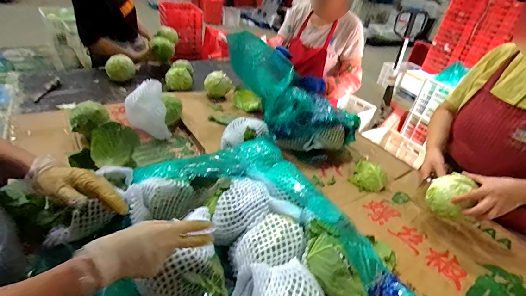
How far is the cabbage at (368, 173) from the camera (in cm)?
92.9
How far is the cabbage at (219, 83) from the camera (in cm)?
131.4
